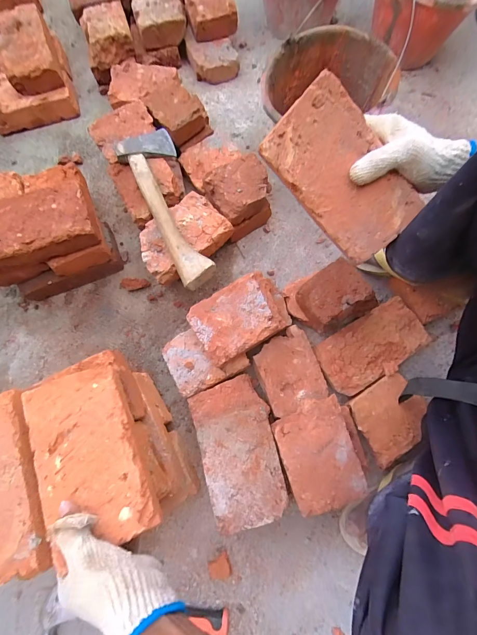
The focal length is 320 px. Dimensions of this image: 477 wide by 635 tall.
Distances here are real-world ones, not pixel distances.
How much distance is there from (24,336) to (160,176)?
397mm

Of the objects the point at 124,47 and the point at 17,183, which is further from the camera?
the point at 124,47

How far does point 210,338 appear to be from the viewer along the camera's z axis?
49.7cm

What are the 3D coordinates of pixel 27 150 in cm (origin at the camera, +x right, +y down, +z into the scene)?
(-46.6, -37.1, 69.9)

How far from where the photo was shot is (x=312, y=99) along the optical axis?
1.062 ft

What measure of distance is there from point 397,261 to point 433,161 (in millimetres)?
114

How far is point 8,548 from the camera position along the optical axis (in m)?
0.34

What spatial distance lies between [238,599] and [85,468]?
360 mm

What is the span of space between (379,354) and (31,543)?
0.53 meters

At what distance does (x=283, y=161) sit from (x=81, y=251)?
14.75 inches

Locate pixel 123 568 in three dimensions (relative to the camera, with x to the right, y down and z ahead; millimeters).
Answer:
(-100, 219, 275)

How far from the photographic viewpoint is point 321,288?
52.1 centimetres

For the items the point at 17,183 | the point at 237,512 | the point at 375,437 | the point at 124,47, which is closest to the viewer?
the point at 237,512

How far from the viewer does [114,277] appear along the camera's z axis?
637 millimetres

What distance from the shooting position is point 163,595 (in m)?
0.27

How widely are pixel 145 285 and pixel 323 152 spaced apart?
1.321 ft

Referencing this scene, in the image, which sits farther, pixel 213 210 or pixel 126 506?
pixel 213 210

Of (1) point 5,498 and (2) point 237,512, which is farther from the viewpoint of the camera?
(2) point 237,512

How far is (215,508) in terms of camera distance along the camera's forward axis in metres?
0.44

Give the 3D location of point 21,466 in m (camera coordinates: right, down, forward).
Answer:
(-0.244, 0.167, 0.355)

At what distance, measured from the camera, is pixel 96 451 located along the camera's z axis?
1.115ft

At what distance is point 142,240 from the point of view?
1.807 feet

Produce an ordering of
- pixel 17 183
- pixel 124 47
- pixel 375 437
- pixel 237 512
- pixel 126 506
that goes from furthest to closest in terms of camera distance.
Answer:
pixel 124 47, pixel 17 183, pixel 375 437, pixel 237 512, pixel 126 506
